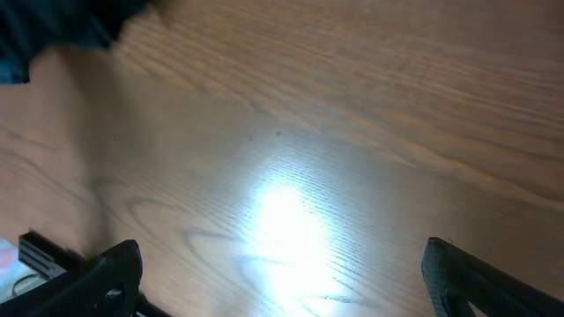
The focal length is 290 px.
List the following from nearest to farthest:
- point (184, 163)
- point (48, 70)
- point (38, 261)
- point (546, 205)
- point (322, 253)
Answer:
point (546, 205) → point (322, 253) → point (184, 163) → point (48, 70) → point (38, 261)

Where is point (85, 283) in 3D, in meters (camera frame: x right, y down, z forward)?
(-0.048, 0.031, 0.069)

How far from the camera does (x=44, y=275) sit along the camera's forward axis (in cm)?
55.0

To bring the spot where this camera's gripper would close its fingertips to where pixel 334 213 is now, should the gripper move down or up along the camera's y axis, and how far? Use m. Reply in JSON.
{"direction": "down", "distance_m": 0.035}

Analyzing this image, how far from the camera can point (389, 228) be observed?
333 millimetres

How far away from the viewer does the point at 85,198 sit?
1.658ft

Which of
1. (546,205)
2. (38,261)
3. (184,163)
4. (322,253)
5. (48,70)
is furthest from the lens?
(38,261)

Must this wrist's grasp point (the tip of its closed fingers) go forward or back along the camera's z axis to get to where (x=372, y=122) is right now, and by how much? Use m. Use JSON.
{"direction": "forward", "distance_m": 0.224}

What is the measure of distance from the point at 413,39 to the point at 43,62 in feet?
1.858

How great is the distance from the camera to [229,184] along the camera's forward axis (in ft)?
1.302

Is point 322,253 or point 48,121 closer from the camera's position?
point 322,253

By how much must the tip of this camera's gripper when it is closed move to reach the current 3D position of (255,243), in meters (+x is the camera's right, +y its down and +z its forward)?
(-0.034, 0.086, 0.306)

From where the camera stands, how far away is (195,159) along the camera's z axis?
40.9cm

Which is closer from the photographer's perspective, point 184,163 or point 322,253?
point 322,253

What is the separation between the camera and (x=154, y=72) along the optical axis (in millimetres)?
405

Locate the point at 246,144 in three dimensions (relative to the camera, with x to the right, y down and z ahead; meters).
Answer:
(-0.043, -0.016, 0.377)

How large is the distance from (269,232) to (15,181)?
1.794 ft

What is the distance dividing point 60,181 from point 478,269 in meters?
0.638

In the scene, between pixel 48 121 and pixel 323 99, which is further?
pixel 48 121

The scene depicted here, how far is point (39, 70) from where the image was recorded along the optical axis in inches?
19.02

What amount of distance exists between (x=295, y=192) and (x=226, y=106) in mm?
144

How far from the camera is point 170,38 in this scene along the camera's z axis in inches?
15.19

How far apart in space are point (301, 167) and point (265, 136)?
0.198 feet

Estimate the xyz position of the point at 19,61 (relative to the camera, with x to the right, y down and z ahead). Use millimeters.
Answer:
(-438, -162, 478)

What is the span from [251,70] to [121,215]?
13.24 inches

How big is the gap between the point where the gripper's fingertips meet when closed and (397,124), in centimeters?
26.0

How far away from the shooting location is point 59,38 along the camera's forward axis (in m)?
0.452
